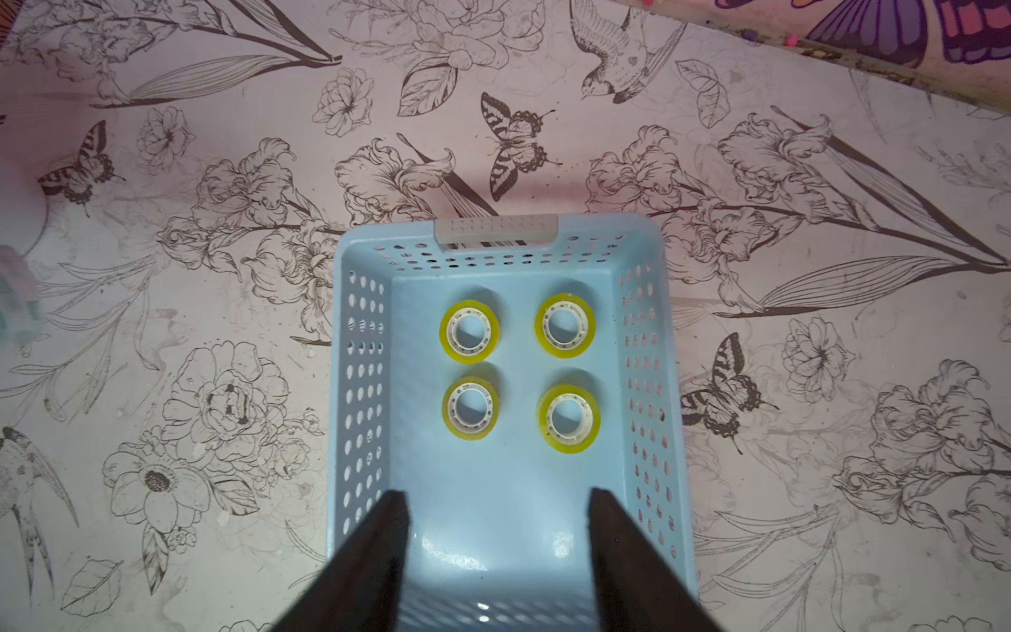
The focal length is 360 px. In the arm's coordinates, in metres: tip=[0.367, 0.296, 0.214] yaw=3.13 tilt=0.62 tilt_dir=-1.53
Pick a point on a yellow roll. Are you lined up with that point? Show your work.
Yellow roll: at (574, 442)
Going straight down, the gripper lands at: (508, 419)
Offset right in the picture ≈ 0.051 m
Offset up in the picture ≈ -0.013 m
Picture right, in the arm's axes = (cos(yaw), sin(yaw)) = (cos(3.13), sin(3.13)) = (-1.000, 0.012)
Picture up, in the arm's axes = (-sin(yaw), cos(yaw)) = (-0.012, -1.000)
Move = offset right × picture right + offset up × picture up = 0.051 × (-1.000, 0.012) + (-0.013) × (-0.012, -1.000) = (-0.051, 0.014) m
Goal = tip + move = (0.367, 0.296) + (-0.051, 0.014) = (0.316, 0.310) m
Distance to move = √((-0.051)² + 0.014²) = 0.053 m
Lined up (within 0.02 m)? 0.053 ≥ 0.02, so no
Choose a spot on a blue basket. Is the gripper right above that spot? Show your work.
Blue basket: at (496, 492)
Going straight down, the gripper lands at: (508, 419)
Offset right in the picture ≈ -0.009 m
Offset up in the picture ≈ -0.054 m
Picture right, in the arm's axes = (cos(yaw), sin(yaw)) = (cos(3.13), sin(3.13)) = (-1.000, 0.012)
Picture up, in the arm's axes = (-sin(yaw), cos(yaw)) = (-0.012, -1.000)
Move = offset right × picture right + offset up × picture up = -0.009 × (-1.000, 0.012) + (-0.054) × (-0.012, -1.000) = (0.010, 0.054) m
Goal = tip + move = (0.367, 0.296) + (0.010, 0.054) = (0.377, 0.350) m
Distance to move = √(0.010² + 0.054²) = 0.055 m
Lined up (within 0.02 m)? 0.055 ≥ 0.02, so no
